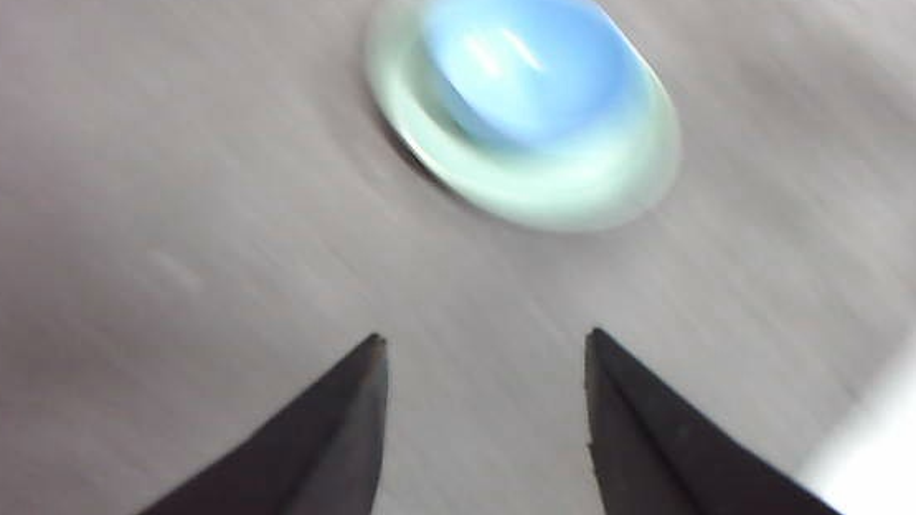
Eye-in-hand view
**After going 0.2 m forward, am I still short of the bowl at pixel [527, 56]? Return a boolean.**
True

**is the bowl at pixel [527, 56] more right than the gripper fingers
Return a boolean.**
True

